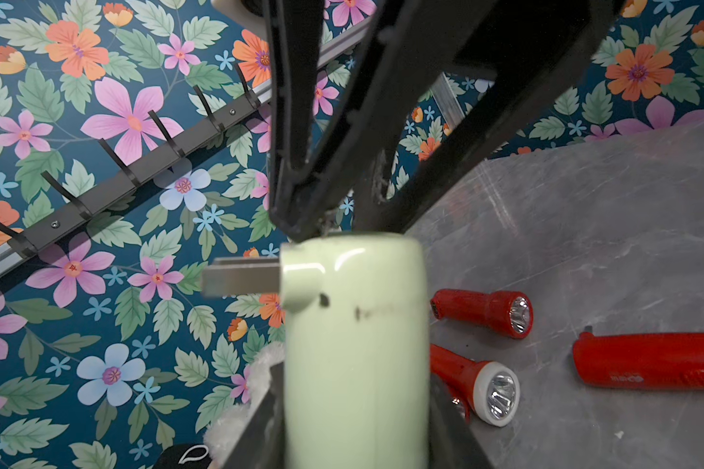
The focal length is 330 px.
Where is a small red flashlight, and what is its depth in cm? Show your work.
Pixel: (486, 382)
Opposite edges: (460, 393), (491, 361)
Span in pixels = √((491 - 460)² + (393 - 361)²) = 45 px
Actual span ≈ 4.0 cm
Depth = focal length × actual span / span in pixels = 330 × 4.0 / 45 = 29.3 cm
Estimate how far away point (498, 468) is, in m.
0.268
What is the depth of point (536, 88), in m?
0.088
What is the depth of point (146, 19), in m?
0.529
